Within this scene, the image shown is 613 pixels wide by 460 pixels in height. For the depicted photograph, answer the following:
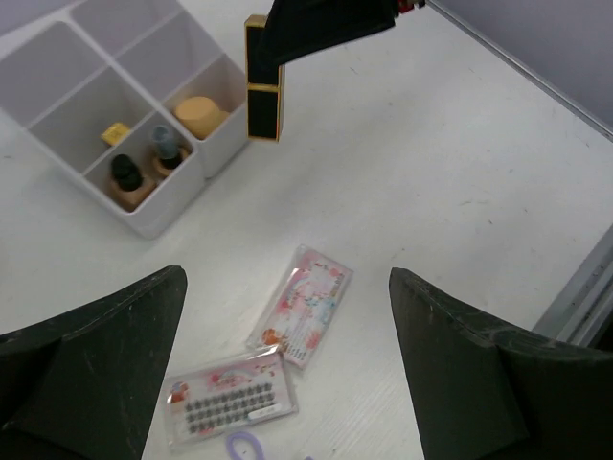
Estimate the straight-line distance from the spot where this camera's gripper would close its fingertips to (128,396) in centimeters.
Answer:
6.8

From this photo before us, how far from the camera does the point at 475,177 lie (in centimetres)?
46.1

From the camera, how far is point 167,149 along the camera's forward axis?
338 millimetres

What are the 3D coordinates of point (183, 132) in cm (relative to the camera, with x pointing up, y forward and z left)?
(9.5, 35.3, 10.9)

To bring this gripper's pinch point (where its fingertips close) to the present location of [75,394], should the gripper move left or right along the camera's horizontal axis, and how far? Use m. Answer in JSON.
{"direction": "left", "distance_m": 0.043}

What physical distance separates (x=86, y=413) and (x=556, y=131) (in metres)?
0.598

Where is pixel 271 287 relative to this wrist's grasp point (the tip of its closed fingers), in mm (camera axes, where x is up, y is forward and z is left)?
(-38, 240, 23)

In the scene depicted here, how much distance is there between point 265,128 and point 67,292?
26.8 centimetres

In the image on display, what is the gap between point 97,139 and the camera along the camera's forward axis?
37.1cm

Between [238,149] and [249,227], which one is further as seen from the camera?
[238,149]

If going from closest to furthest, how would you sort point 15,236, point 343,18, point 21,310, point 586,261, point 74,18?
point 343,18 < point 74,18 < point 21,310 < point 15,236 < point 586,261

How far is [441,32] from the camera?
54.8 centimetres

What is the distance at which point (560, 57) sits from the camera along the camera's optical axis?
0.542 m

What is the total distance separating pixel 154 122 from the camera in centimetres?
35.1

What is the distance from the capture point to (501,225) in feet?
1.443

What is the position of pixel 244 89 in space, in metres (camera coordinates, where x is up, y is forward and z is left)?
(0.157, 0.410, 0.060)

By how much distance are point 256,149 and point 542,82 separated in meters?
0.429

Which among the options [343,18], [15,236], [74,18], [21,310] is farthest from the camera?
[15,236]

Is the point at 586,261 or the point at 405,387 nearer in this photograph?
the point at 405,387

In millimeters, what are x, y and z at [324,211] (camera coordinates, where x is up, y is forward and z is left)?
(25, 426, -28)

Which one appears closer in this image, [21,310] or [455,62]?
[21,310]

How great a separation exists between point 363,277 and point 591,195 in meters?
0.319

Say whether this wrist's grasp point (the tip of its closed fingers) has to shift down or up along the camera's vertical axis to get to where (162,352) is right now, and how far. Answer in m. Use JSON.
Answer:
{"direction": "down", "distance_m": 0.024}

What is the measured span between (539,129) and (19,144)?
2.115ft

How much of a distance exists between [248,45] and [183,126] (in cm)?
16.5

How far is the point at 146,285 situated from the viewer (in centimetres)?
12.1

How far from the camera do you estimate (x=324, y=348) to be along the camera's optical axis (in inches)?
14.64
